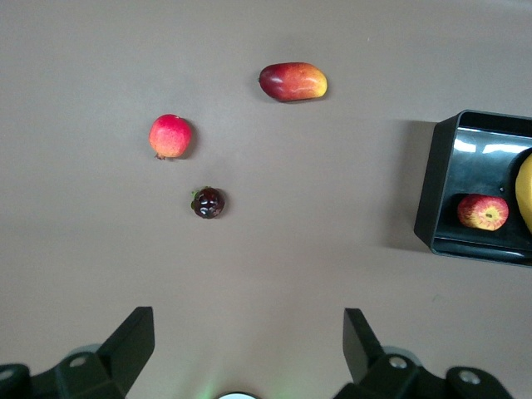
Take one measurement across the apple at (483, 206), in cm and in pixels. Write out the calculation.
True size ≈ 5.9 cm
Opposite edges: (480, 228), (485, 195)
Apparent size = sqrt((485 - 480)^2 + (228 - 195)^2) = 33 px
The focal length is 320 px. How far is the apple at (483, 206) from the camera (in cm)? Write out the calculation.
Depth = focal length * true size / apparent size = 320 * 5.9 / 33 = 57.2 cm
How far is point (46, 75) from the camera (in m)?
0.634
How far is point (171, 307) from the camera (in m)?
0.697
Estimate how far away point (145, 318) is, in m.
0.140
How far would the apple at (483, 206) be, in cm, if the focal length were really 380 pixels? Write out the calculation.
Depth = focal length * true size / apparent size = 380 * 5.9 / 33 = 67.9 cm
